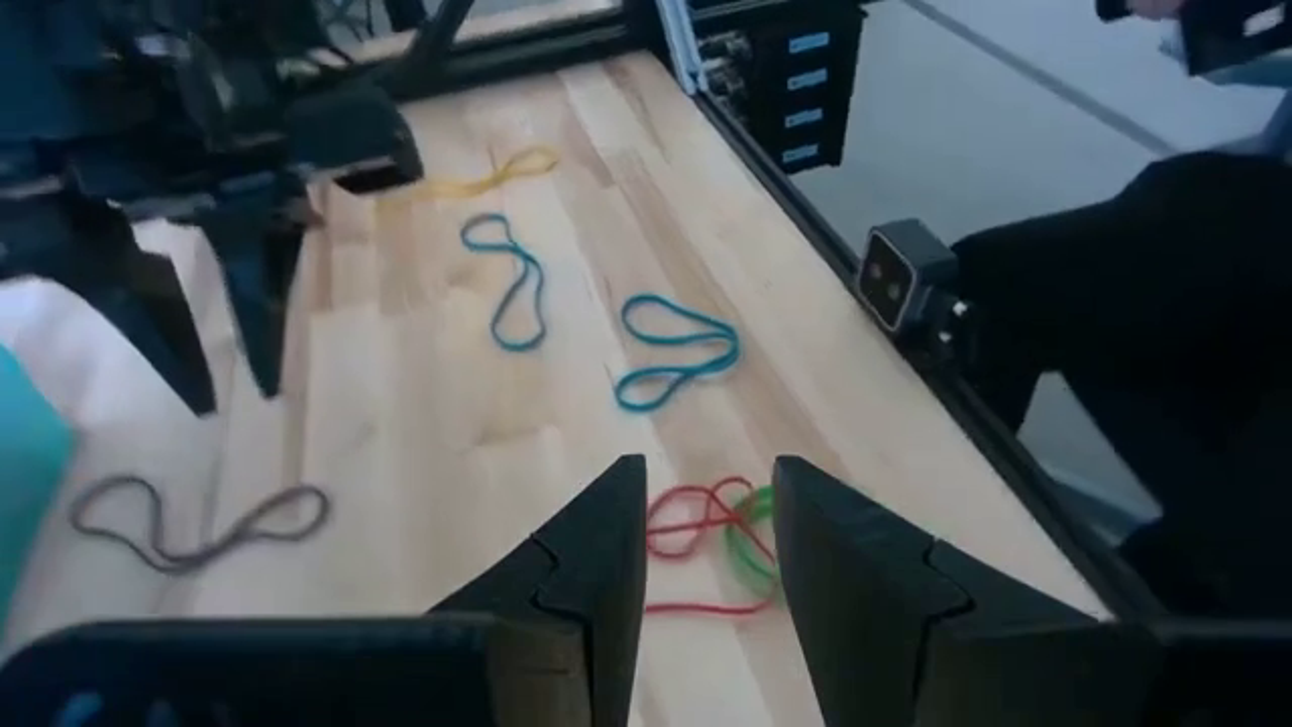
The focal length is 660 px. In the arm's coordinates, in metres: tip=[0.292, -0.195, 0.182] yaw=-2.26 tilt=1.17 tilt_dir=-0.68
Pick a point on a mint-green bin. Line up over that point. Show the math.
Mint-green bin: at (33, 431)
Where the gripper would land: below the image
Gap right in the image ≈ -0.331 m
Gap up in the image ≈ 0.151 m
Image right, in the arm's axes = (cos(yaw), sin(yaw)) = (cos(-2.26), sin(-2.26)) = (-0.636, -0.772)
Image up, in the arm's axes = (-sin(yaw), cos(yaw)) = (0.772, -0.636)
Move = gap right × image right + gap up × image up = -0.331 × (-0.636, -0.772) + 0.151 × (0.772, -0.636) = (0.327, 0.159) m
New position = tip + move = (0.292, -0.195) + (0.327, 0.159) = (0.619, -0.036) m
Distance to move = √(0.327² + 0.159²) = 0.364 m
Lined up before the move (within 0.02 m)? 0.364 ≥ 0.02, so no
